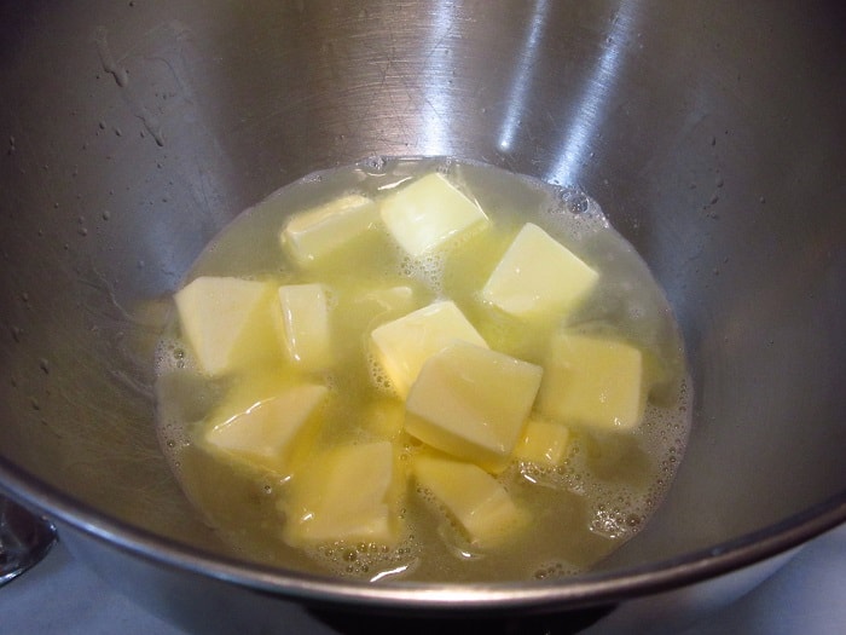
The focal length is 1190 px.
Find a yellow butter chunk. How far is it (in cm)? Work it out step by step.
Position in the image: (471, 403)
Endpoints: (406, 414), (537, 392)
Size in pixels = sqrt((537 - 406)^2 + (414 - 392)^2) = 133 px
True size: about 3.3 cm
Distance from the camera = focal length * true size / size in pixels = 1190 * 3.3 / 133 = 29.5 cm
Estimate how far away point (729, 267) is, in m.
0.34
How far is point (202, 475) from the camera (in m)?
0.30
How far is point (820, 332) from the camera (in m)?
0.30
